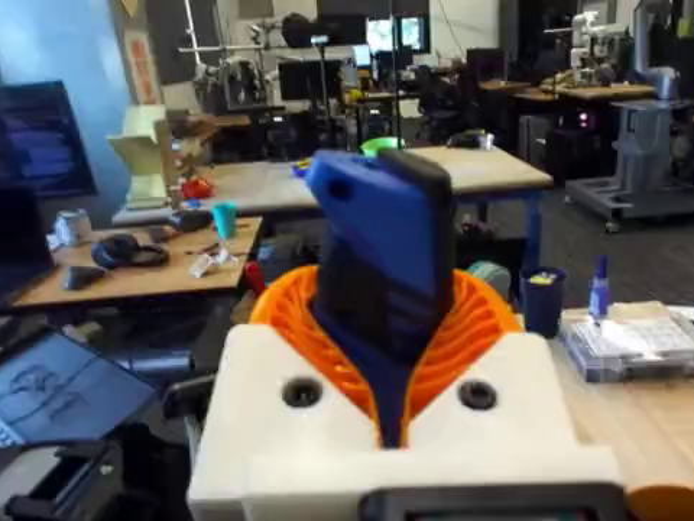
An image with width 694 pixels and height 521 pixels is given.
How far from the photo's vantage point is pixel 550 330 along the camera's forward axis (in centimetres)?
83.2

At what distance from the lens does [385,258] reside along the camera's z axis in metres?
0.119

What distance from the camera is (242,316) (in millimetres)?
1166

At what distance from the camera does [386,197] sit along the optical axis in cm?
11.6

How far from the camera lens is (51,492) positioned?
14.30 inches

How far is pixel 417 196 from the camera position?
0.114 metres

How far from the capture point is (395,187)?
0.116 metres

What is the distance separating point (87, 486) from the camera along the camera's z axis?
360mm
